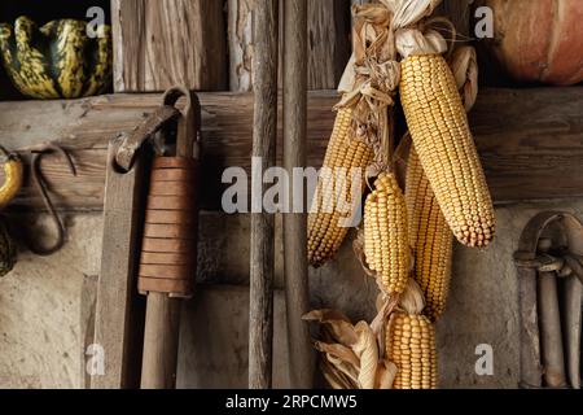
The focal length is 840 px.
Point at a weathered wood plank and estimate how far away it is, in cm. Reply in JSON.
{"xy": [119, 282], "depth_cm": 89.5}
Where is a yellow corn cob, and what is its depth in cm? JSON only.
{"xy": [447, 147], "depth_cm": 81.1}
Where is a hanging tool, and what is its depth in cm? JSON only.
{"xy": [169, 244], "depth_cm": 89.2}
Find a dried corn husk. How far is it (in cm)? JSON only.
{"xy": [350, 353], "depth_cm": 86.6}
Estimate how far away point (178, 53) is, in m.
0.965
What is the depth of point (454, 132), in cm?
81.3
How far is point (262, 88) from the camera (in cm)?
83.8
